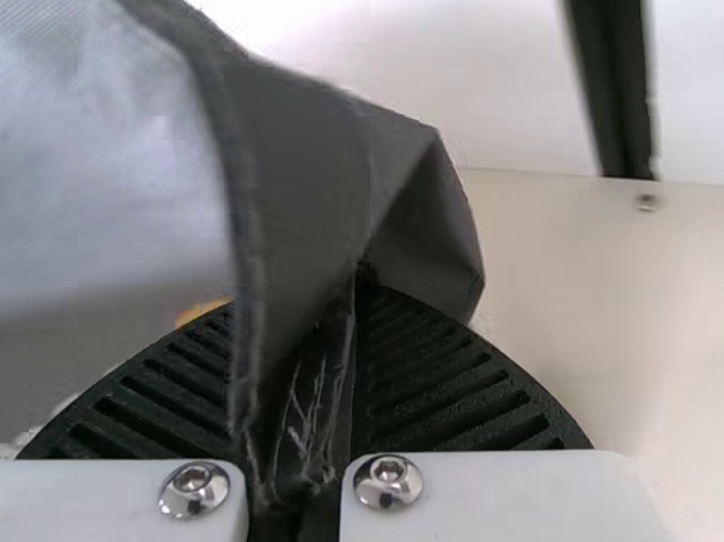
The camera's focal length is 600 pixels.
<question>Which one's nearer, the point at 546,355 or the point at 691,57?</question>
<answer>point at 691,57</answer>
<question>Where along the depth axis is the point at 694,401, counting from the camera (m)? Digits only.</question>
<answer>0.36</answer>
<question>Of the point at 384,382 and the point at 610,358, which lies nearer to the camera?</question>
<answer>point at 384,382</answer>
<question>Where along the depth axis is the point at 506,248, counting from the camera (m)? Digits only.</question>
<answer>0.46</answer>
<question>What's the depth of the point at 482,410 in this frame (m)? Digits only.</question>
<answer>0.08</answer>
